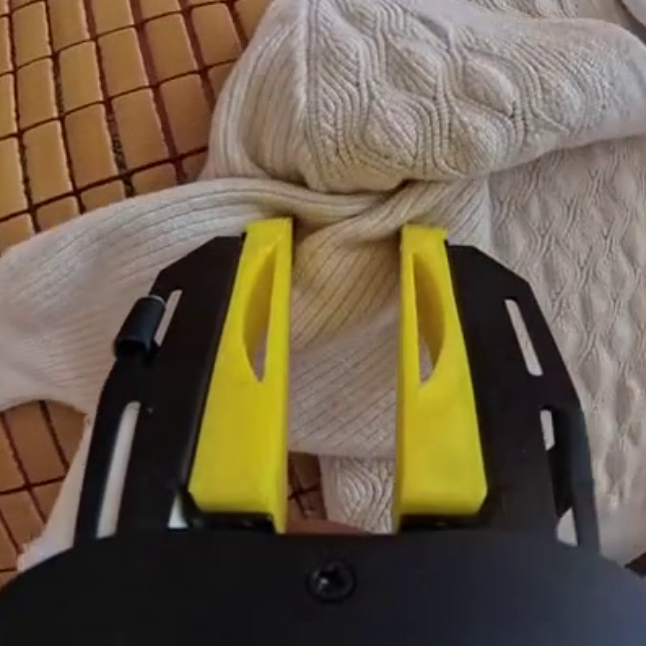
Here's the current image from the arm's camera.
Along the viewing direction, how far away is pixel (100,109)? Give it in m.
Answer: 0.196
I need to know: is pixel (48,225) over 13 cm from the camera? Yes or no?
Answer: yes
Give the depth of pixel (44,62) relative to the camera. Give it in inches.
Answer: 7.6
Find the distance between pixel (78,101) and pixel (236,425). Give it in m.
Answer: 0.205
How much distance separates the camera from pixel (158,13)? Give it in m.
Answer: 0.199
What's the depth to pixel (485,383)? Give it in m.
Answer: 0.081
